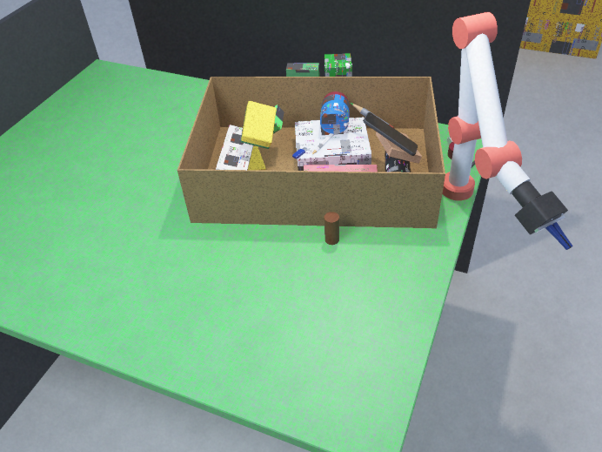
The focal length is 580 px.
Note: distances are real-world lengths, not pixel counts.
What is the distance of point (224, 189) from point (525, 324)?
4.795 ft

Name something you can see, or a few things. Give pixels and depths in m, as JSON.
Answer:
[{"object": "box", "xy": [337, 147], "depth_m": 1.525}, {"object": "sponge", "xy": [258, 124], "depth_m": 1.449}, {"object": "cylinder", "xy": [331, 228], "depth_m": 1.328}, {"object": "jar", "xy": [335, 112], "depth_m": 1.494}]

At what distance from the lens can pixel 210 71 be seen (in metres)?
2.236

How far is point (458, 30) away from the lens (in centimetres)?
120.5

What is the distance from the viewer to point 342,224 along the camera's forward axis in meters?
1.404

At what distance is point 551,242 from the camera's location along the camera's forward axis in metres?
2.548

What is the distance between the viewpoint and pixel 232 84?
5.277ft

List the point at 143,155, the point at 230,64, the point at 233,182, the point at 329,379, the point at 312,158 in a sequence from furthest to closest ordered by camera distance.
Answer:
the point at 230,64
the point at 143,155
the point at 312,158
the point at 233,182
the point at 329,379

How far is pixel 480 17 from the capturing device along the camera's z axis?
1.181 m

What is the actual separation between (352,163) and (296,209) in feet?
0.780

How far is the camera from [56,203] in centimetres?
151.8

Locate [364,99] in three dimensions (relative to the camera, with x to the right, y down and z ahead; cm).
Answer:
(17.8, -35.0, 160.9)

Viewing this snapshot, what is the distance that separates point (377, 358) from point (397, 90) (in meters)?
0.770

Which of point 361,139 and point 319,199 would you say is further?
point 361,139

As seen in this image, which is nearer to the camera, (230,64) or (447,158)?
(447,158)

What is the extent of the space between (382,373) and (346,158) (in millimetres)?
596

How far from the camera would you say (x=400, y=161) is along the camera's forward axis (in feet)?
4.751

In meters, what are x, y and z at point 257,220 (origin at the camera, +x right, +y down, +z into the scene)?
(-0.107, -0.013, 1.418)
